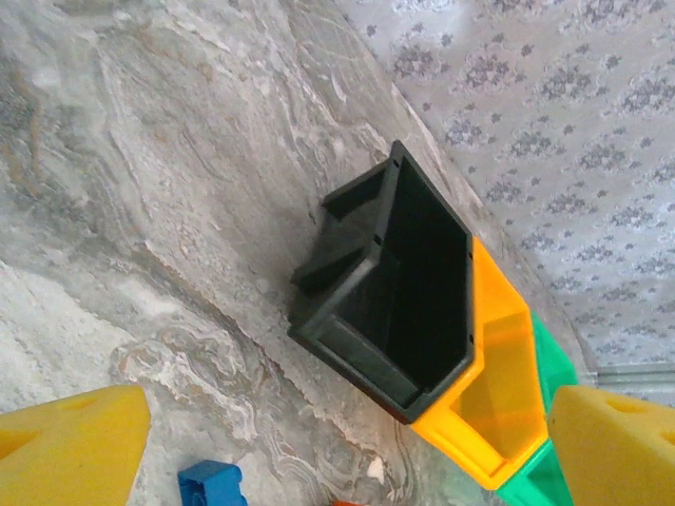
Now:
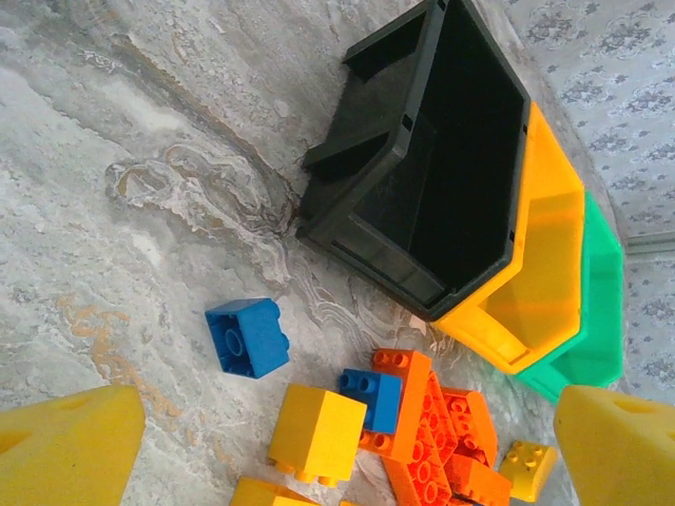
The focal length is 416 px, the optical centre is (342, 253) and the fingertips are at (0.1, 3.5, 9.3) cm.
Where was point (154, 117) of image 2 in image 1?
[156, 305]
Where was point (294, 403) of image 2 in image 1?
out of view
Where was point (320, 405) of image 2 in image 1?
out of view
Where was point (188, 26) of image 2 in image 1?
[192, 229]
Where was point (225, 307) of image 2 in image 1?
[195, 469]
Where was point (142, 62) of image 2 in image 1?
[153, 262]
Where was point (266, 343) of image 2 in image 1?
[226, 504]
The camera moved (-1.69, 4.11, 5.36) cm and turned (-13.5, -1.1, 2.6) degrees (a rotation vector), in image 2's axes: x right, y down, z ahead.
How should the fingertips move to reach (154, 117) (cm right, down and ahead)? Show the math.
Same point in image 1: (156, 305)
Lens distortion: small
Corrected for the turn = (156, 305) rotated by (13.5, 1.1, -2.6) degrees = (167, 215)
Parallax in y = 215 - 117 = 98 px
Pixels from centre = 215 - 253 = -38 px
Depth = (focal length * move down - pixels from centre * move ahead) / parallax = (416 * 4.11 - (-38) * 5.36) / 98 = (1709.76 - (-203.68)) / 98 = 1913.44 / 98 = 19.5 cm
Right of the camera ≈ -8.9 cm
Down from the camera ≈ -6.5 cm
From the fingertips = (right, down, depth) - fingertips = (-8.9, -6.5, 19.5) - (0.1, 3.5, 9.3) = (-9.0, -10.0, 10.2) cm
Between the fingers? no
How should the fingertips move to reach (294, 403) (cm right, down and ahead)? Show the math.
Same point in image 1: out of view, so can't triangulate
Estimated depth ≈ 21.7 cm
Right of the camera = (x - centre x) * depth / focal length = (294 - 342) * 21.7 / 416 = -2.5 cm
Down from the camera = (y - centre y) * depth / focal length = (403 - 253) * 21.7 / 416 = 7.8 cm
From the fingertips = (right, down, depth) - fingertips = (-2.5, 7.8, 21.7) - (0.1, 3.5, 9.3) = (-2.6, 4.3, 12.4) cm
Between the fingers? no
